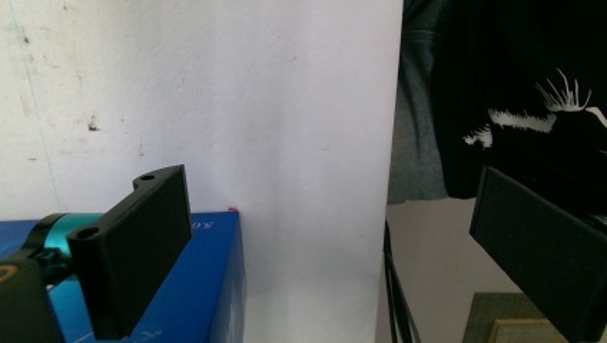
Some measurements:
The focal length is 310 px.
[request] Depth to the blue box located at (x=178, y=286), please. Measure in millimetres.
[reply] around 187 millimetres
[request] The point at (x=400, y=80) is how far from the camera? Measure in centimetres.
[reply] around 38.9 centimetres
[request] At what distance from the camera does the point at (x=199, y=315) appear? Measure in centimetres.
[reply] around 16.5 centimetres
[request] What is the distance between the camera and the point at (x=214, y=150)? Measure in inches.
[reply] around 10.8 inches
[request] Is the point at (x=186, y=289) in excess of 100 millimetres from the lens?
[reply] yes
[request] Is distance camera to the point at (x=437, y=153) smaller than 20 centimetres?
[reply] no
